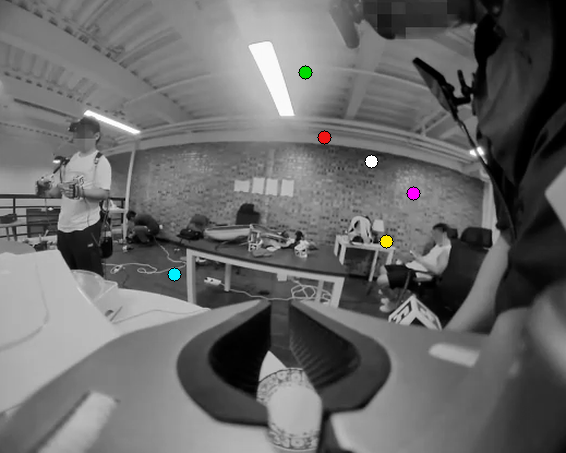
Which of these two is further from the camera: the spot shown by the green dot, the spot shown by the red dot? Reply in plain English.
When the spot shown by the green dot and the spot shown by the red dot are compared by camera distance, the farther is the spot shown by the red dot.
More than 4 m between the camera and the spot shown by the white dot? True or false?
False
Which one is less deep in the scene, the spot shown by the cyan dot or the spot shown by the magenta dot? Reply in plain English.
Comparing how far the spot shown by the cyan dot and the spot shown by the magenta dot are from the camera, the nearer is the spot shown by the cyan dot.
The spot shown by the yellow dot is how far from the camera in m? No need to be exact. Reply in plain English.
The spot shown by the yellow dot appears at a camera distance of 2.7 m.
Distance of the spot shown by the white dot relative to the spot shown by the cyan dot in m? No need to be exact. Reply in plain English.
The distance of the spot shown by the cyan dot from the spot shown by the white dot is about 3.7 m.
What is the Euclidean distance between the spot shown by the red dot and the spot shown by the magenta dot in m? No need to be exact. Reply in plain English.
Going straight from the spot shown by the red dot to the spot shown by the magenta dot covers 2.0 m.
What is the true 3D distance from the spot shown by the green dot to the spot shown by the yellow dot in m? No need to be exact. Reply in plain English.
Taking depth into account, the spot shown by the green dot and the spot shown by the yellow dot are 3.0 m apart.
